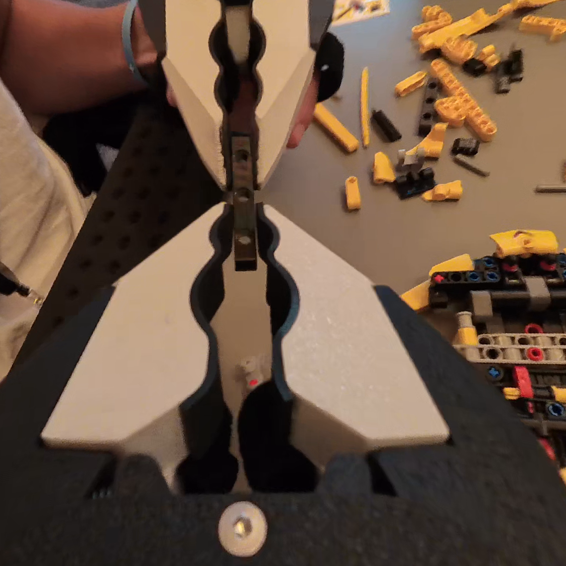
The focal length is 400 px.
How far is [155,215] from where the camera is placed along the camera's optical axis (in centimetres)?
27.5

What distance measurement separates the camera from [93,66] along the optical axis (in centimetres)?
32.5

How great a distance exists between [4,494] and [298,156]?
0.283m

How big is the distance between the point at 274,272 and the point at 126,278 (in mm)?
36

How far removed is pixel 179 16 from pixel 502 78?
0.783ft

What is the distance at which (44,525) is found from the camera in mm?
50

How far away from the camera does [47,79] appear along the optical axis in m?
0.339

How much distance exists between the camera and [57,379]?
71 mm

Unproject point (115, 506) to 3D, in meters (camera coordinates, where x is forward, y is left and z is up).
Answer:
(0.053, 0.022, -0.028)

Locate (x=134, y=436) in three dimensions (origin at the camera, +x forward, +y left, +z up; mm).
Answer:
(64, 24, -24)

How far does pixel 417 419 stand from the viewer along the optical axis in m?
0.071

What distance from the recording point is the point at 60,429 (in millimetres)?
64

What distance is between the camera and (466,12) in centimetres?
34.1
